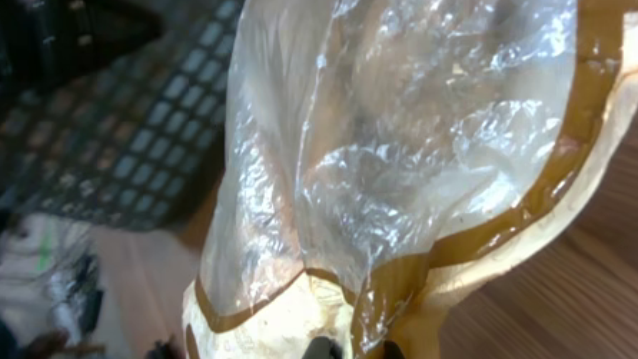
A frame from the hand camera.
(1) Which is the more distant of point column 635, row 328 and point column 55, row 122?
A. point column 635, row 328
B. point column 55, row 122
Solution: B.
